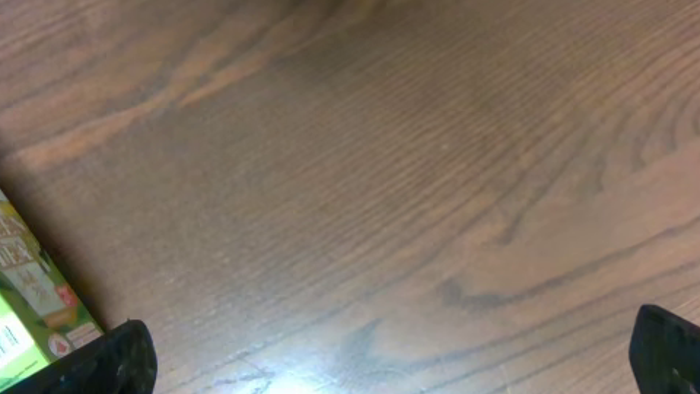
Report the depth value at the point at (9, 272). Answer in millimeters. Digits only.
264
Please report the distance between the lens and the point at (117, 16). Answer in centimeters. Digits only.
31.0
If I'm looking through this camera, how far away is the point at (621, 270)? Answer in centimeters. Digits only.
31.5
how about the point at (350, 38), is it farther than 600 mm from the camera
No.
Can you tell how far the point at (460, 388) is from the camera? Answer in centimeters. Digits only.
31.0
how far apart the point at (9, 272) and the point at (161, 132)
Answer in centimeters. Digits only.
11.1
